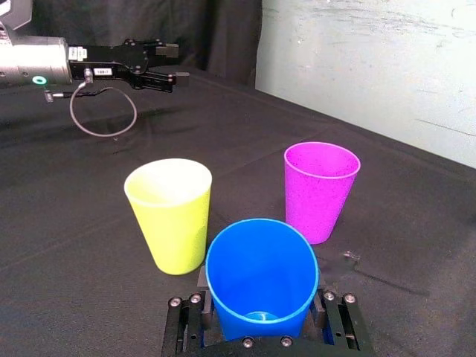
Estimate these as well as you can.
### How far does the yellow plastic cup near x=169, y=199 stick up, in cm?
About 8.4 centimeters.

